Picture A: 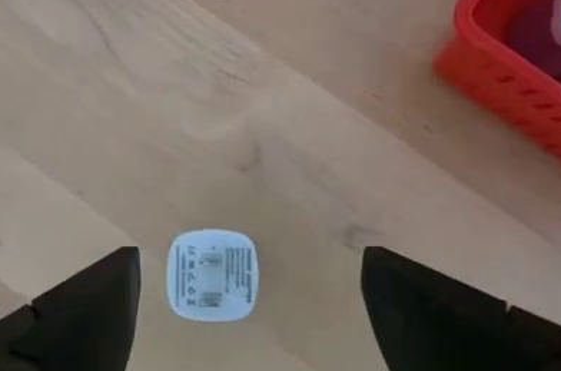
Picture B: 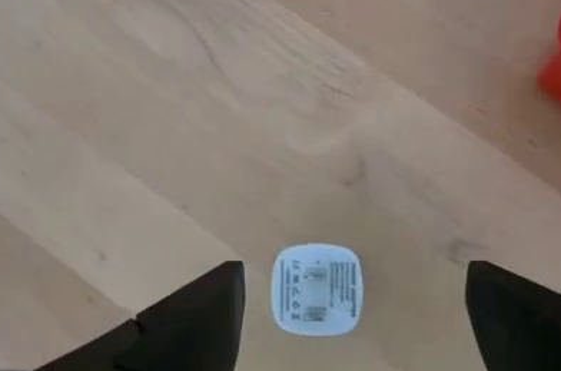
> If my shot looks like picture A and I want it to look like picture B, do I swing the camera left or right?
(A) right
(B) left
(B) left
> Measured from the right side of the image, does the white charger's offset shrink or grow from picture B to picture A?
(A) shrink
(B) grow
(B) grow
